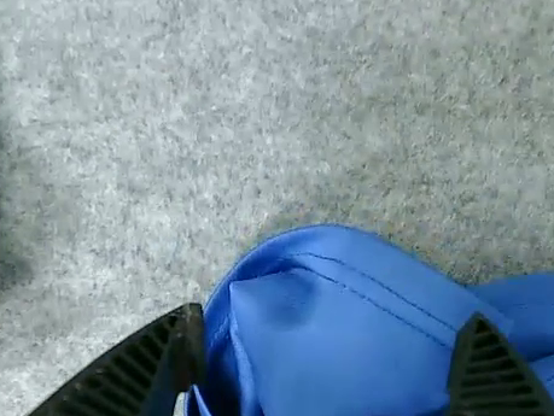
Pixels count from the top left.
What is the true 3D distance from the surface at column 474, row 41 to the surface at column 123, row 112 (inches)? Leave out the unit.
4.6

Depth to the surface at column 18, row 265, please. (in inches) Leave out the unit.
7.4

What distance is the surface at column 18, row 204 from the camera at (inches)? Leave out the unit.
7.2

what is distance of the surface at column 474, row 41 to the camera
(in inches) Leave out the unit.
7.4

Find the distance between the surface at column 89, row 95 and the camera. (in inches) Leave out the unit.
7.0

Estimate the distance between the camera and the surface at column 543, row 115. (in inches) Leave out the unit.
7.6

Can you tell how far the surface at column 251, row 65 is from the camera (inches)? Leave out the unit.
7.2

